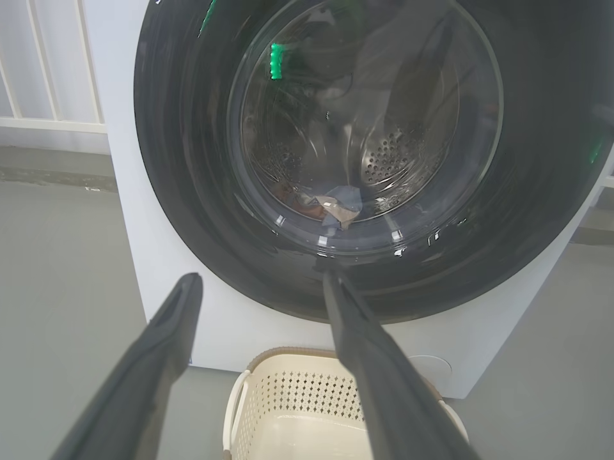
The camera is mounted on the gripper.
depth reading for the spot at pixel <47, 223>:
947 millimeters.
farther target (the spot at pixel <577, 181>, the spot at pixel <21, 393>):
The spot at pixel <21, 393>.
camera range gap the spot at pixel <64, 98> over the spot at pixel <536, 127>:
716 millimeters.
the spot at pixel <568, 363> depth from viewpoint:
752 millimeters.
